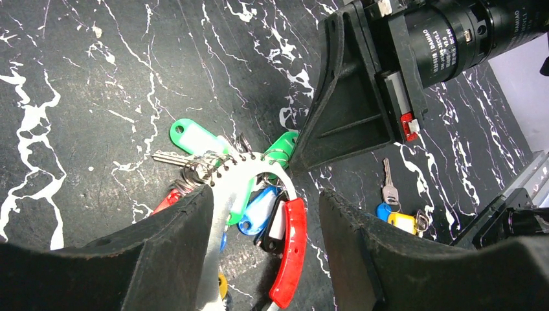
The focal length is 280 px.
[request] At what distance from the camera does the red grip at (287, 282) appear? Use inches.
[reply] 8.2 inches
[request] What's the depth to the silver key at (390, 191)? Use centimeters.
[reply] 30.5 centimeters
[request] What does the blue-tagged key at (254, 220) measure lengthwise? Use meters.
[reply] 0.043 meters
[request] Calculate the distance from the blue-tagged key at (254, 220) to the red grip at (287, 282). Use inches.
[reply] 2.0 inches
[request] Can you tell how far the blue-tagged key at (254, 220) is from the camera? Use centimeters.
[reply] 21.7 centimeters
